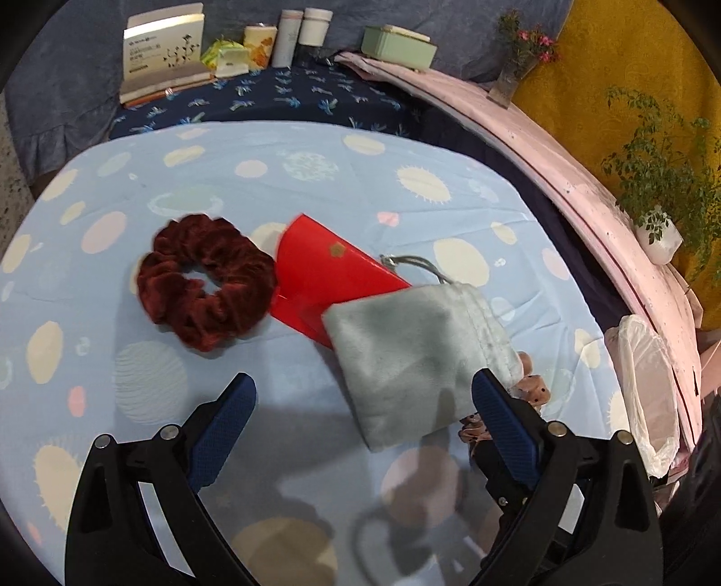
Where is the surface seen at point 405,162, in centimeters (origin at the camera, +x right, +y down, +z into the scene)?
(5.0, -14.9, 29.0)

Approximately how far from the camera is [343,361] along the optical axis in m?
0.125

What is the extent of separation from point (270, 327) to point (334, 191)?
13.3 cm

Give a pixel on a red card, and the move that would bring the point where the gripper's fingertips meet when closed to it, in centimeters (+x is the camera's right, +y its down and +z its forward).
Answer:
[325,275], offset (-1.8, -4.3, 0.4)

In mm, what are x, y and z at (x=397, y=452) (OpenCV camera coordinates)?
(18, 82, 125)

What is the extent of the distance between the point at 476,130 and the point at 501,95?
0.615m

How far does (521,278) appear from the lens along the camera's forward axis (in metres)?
0.230

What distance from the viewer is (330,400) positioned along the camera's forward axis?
13.2cm

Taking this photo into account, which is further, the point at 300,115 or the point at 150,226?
the point at 300,115

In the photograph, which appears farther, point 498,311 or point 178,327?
point 498,311

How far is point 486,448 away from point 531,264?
0.665ft

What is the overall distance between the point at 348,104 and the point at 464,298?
1.706 ft

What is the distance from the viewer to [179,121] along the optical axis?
0.983 feet

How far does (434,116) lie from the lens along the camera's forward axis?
594 millimetres

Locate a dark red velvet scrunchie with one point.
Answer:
[205, 281]

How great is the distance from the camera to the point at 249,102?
0.375m

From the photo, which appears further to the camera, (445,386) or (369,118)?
(369,118)

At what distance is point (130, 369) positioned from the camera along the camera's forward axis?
10.6 centimetres

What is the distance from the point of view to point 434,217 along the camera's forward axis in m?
0.241
